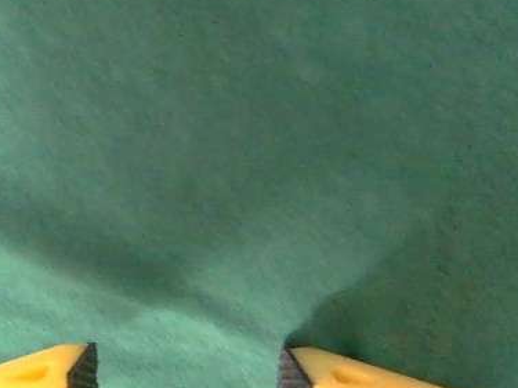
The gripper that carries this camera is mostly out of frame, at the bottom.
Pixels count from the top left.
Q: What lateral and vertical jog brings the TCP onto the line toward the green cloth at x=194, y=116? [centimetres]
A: 0.0 right, 4.5 up
